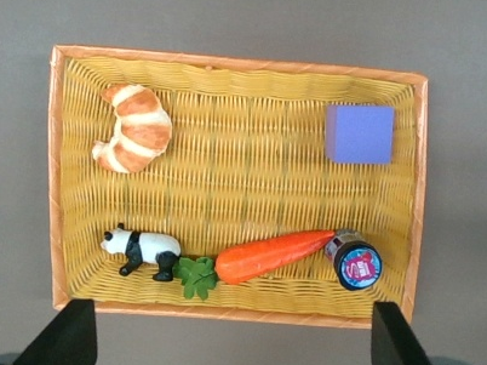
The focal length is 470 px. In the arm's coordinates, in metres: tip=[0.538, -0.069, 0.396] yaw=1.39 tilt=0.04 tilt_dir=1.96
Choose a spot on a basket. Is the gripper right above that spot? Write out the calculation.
Basket: pixel (244, 174)
Where the gripper would land: (242, 183)
Error right in the picture ≈ 0.001 m
Error up in the picture ≈ 0.011 m
Picture right, in the arm's axes = (cos(yaw), sin(yaw)) = (cos(1.39), sin(1.39)) = (0.180, 0.984)
Picture up, in the arm's axes = (-sin(yaw), cos(yaw)) = (-0.984, 0.180)
Move = error right × picture right + error up × picture up = 0.001 × (0.180, 0.984) + 0.011 × (-0.984, 0.180) = (-0.011, 0.003) m
Target = tip + move = (0.538, -0.069) + (-0.011, 0.003) = (0.527, -0.066) m
Length of the move = √((-0.011)² + 0.003²) = 0.011 m
Lined up (within 0.02 m)? 0.011 < 0.02, so yes
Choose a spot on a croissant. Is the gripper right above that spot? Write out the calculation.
Croissant: pixel (142, 127)
Where the gripper would land: (242, 183)
Error right in the picture ≈ -0.105 m
Error up in the picture ≈ 0.069 m
Picture right, in the arm's axes = (cos(yaw), sin(yaw)) = (cos(1.39), sin(1.39)) = (0.180, 0.984)
Picture up, in the arm's axes = (-sin(yaw), cos(yaw)) = (-0.984, 0.180)
Move = error right × picture right + error up × picture up = -0.105 × (0.180, 0.984) + 0.069 × (-0.984, 0.180) = (-0.087, -0.091) m
Target = tip + move = (0.538, -0.069) + (-0.087, -0.091) = (0.451, -0.160) m
Length of the move = √((-0.087)² + (-0.091)²) = 0.126 m
Lined up (within 0.02 m)? 0.126 ≥ 0.02, so no
